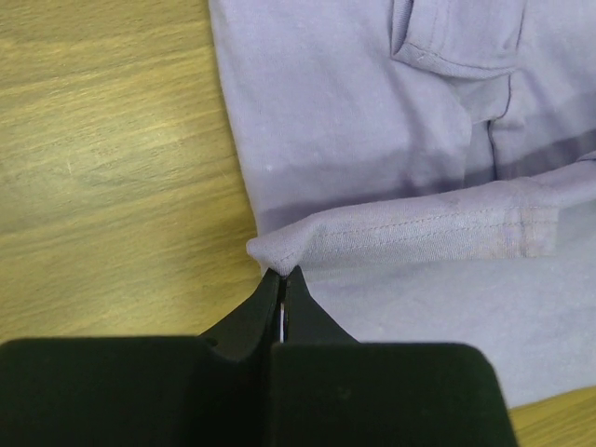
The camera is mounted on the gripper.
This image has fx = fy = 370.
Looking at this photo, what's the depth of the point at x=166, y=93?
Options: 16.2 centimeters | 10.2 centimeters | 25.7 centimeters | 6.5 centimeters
16.2 centimeters

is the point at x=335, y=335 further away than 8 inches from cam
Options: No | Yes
No

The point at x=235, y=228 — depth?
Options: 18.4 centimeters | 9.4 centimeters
18.4 centimeters

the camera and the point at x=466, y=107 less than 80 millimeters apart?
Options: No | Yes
No

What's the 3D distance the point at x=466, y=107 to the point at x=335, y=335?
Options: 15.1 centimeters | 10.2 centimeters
15.1 centimeters

